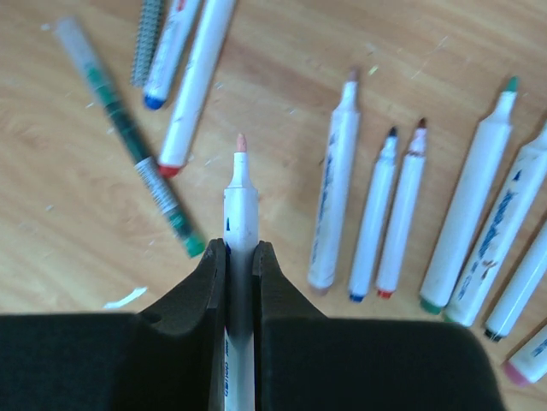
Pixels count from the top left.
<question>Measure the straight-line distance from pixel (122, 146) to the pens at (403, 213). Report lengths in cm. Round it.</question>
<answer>Roughly 15 centimetres.</answer>
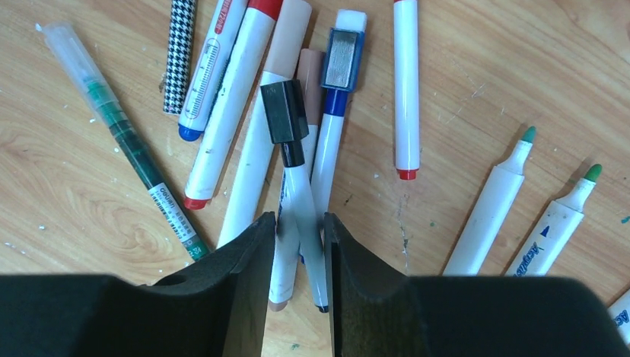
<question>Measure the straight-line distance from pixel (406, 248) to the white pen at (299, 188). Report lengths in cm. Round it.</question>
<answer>Roughly 6 centimetres.</answer>
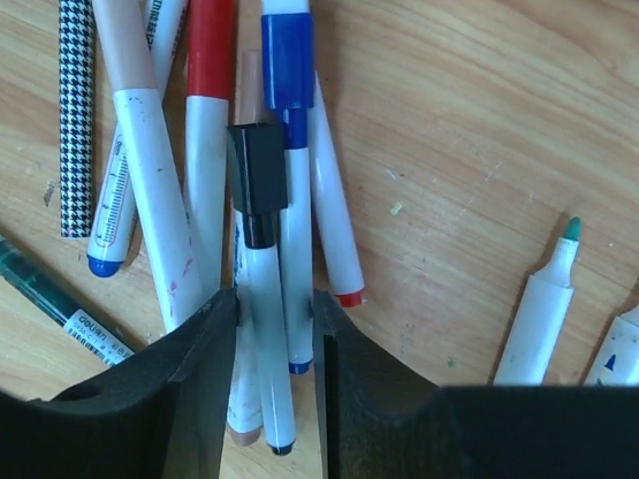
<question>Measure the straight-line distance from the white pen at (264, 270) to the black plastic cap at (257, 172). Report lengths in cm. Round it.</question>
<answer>Roughly 3 centimetres.</answer>
